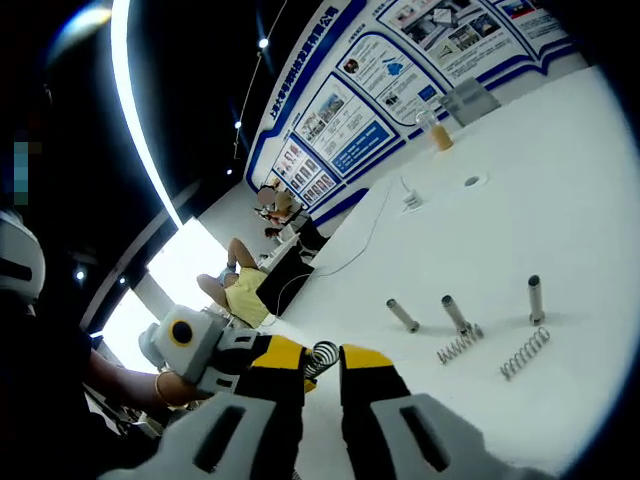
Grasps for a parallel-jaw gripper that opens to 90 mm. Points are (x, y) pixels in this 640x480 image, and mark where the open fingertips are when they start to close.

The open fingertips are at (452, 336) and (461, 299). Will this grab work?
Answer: Yes

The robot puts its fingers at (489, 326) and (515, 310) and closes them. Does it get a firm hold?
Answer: No

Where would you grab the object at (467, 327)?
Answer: [[443, 326], [470, 306]]

